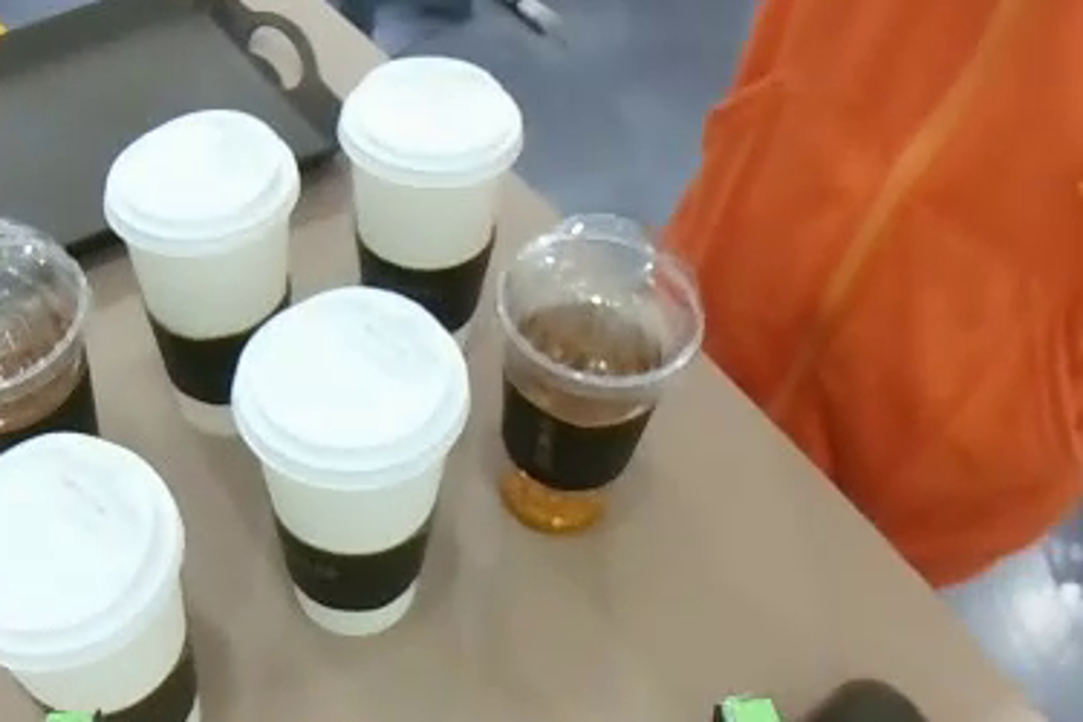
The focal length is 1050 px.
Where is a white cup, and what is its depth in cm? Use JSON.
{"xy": [350, 394], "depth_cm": 38.5}
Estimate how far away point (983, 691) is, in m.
0.501
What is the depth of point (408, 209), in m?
0.503
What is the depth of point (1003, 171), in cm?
48.9
